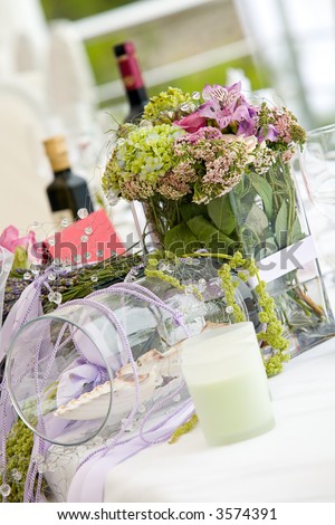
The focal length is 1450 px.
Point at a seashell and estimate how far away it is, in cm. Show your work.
Location: (125, 385)
Opposite edges: (58, 417), (223, 325)
Apparent span = sqrt((223 - 58)^2 + (417 - 325)^2) = 189 px
Real span: about 16.0 cm
Distance = focal length * real span / apparent span = 1450 * 16.0 / 189 = 122.8 cm
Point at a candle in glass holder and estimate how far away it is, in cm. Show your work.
Location: (228, 383)
Opposite edges: (217, 328), (240, 440)
Apparent span = sqrt((240 - 217)^2 + (440 - 328)^2) = 114 px
Real span: about 9.3 cm
Distance = focal length * real span / apparent span = 1450 * 9.3 / 114 = 118.3 cm
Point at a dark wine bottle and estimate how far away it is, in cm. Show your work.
Location: (65, 183)
Opposite edges: (54, 136), (72, 221)
Apparent span = sqrt((72 - 54)^2 + (221 - 136)^2) = 87 px
Real span: about 13.3 cm
Distance = focal length * real span / apparent span = 1450 * 13.3 / 87 = 221.7 cm
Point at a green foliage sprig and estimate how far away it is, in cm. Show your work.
Location: (238, 313)
Opposite edges: (156, 253), (288, 355)
Apparent span = sqrt((288 - 156)^2 + (355 - 253)^2) = 167 px
Real span: about 15.2 cm
Distance = focal length * real span / apparent span = 1450 * 15.2 / 167 = 132.0 cm
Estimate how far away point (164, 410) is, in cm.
127.1
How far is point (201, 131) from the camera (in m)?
1.30
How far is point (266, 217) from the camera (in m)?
1.34
